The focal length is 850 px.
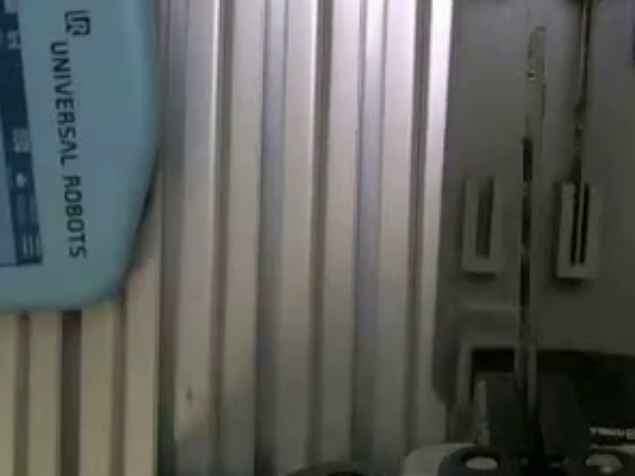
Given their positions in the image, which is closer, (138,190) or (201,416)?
(138,190)

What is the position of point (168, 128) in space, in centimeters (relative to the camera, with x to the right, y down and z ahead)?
(-6.0, -4.6, 35.8)

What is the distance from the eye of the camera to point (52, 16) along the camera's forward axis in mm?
318

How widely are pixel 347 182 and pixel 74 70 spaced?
0.11 metres

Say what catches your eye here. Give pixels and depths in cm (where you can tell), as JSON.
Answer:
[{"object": "long thin ram stick", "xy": [526, 242]}, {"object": "ribbed aluminium bench", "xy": [311, 151], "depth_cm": 34.8}, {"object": "table", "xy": [311, 44], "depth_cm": 34.3}]

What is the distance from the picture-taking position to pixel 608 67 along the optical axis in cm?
32.0

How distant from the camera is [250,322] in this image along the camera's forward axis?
362 millimetres

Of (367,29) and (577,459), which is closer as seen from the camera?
(577,459)

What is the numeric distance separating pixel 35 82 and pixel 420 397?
19.2cm

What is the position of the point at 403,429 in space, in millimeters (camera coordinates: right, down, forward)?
(36, 79, 360)

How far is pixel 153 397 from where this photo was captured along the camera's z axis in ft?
1.22

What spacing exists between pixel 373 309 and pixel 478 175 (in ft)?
0.23

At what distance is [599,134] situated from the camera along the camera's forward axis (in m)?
0.32

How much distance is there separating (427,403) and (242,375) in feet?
0.25

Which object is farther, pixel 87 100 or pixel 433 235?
pixel 433 235

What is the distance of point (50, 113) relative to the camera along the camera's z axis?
1.066ft

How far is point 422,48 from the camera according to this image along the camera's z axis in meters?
0.34

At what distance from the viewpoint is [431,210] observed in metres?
0.34
